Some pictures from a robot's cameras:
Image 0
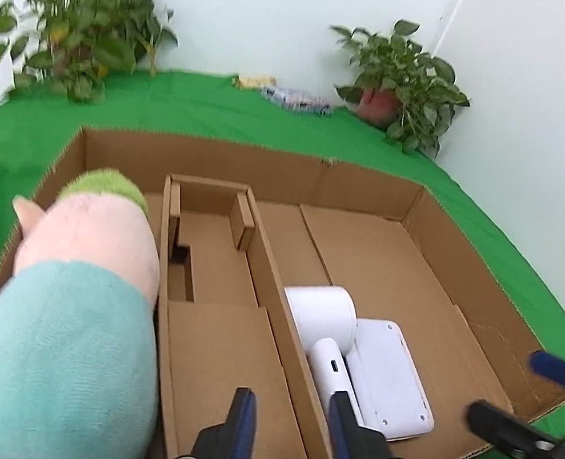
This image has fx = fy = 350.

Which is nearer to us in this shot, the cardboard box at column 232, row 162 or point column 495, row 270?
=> The cardboard box at column 232, row 162, by the look of it.
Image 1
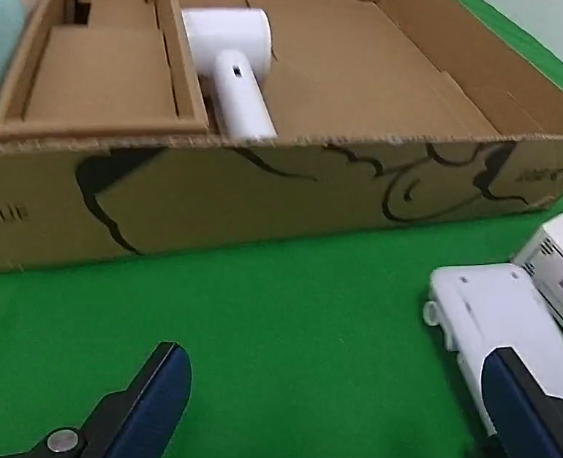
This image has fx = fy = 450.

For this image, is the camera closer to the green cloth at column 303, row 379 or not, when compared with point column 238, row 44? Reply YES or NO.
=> YES
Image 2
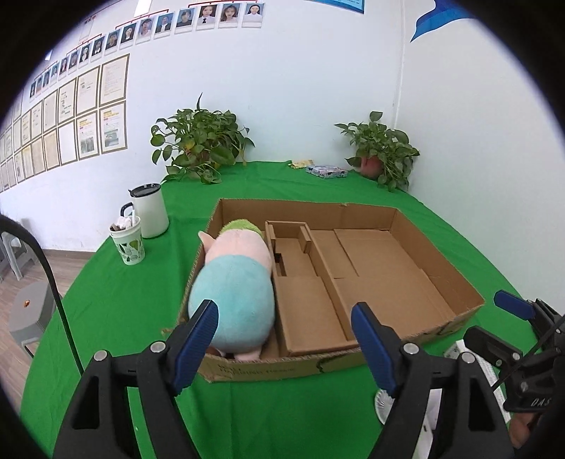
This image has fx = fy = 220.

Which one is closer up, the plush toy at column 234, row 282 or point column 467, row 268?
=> The plush toy at column 234, row 282, by the look of it.
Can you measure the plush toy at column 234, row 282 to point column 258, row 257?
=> 2.5 inches
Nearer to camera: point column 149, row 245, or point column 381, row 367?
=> Point column 381, row 367 sits closer.
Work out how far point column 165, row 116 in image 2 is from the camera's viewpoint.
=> Close to 36.7 inches.
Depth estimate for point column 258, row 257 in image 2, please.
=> That's 10.3 inches.
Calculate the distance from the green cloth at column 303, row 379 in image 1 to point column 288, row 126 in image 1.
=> Close to 6.4 inches.
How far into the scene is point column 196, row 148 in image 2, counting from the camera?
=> Roughly 31.6 inches from the viewpoint.
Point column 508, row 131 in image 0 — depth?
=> That's 30.8 inches.
